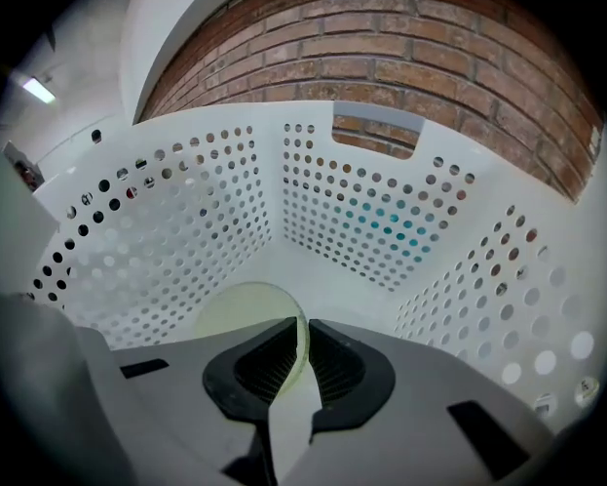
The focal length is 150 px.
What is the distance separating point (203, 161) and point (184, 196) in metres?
0.035

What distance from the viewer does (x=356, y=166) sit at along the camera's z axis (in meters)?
0.121

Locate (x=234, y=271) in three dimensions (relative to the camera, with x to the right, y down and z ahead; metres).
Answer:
(-0.096, 0.040, 0.191)

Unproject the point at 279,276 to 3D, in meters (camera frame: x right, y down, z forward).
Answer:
(-0.035, 0.049, 0.207)

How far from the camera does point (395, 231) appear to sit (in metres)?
0.131

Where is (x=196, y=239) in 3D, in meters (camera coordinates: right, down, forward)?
(-0.108, -0.004, 0.128)

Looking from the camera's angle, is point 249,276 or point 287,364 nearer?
point 287,364

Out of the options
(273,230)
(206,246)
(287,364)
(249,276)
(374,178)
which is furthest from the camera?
(273,230)

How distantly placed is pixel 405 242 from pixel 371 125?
0.263 metres

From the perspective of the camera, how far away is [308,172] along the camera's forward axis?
0.497 feet

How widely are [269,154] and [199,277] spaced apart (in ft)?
0.542

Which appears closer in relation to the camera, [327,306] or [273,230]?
[327,306]

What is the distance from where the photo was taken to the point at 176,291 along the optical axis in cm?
12.3

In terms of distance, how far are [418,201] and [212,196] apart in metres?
0.187

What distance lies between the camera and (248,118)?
0.118 metres

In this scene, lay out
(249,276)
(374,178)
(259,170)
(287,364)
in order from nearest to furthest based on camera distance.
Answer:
(287,364) → (374,178) → (259,170) → (249,276)

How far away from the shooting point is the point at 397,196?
0.114 meters

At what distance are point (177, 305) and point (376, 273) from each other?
0.789 feet

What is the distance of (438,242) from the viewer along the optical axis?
107 millimetres

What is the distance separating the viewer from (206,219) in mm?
130

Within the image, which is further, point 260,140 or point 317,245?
point 317,245

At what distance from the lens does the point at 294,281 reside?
0.202 m

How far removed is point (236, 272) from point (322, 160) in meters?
0.179
